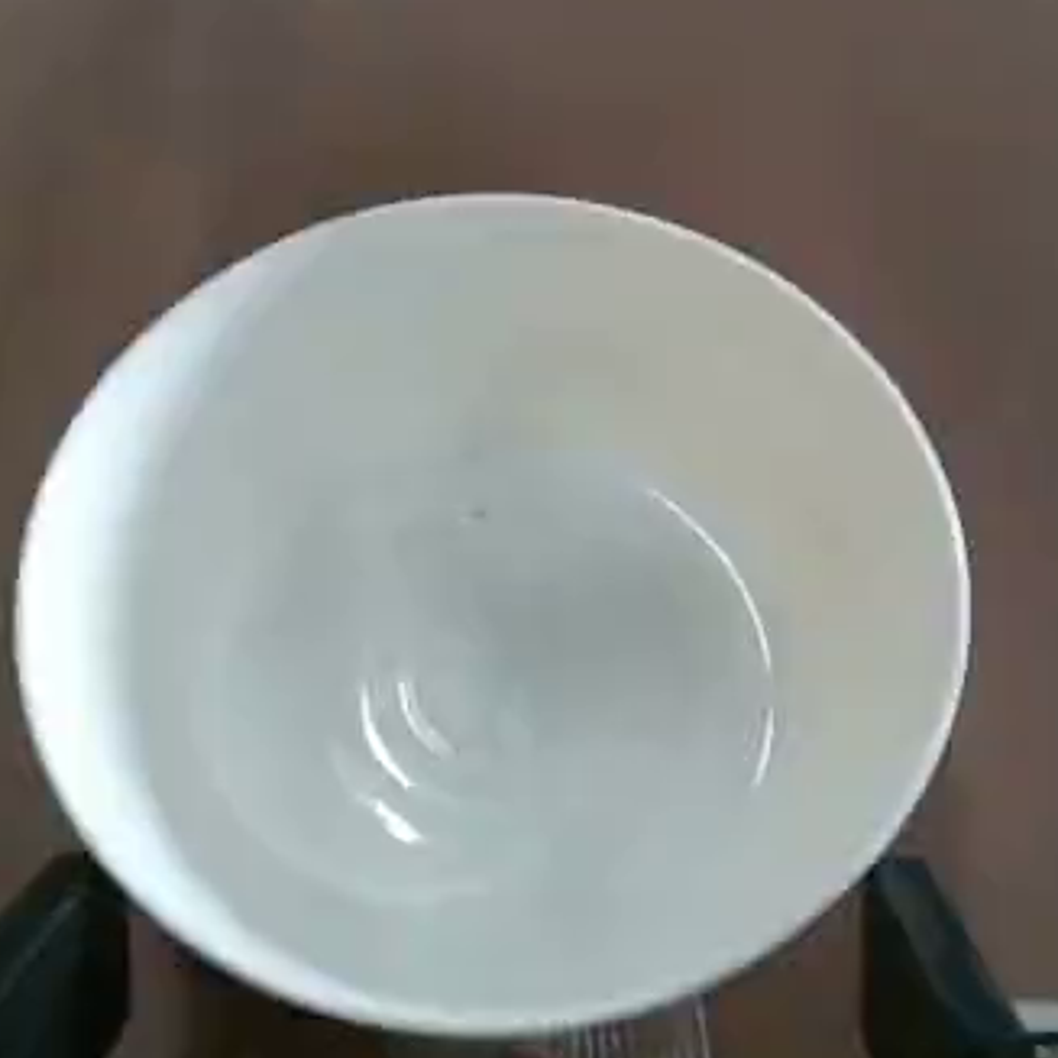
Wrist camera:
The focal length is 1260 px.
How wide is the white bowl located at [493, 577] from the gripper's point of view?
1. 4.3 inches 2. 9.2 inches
1
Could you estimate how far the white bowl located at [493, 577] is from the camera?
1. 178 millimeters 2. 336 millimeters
1
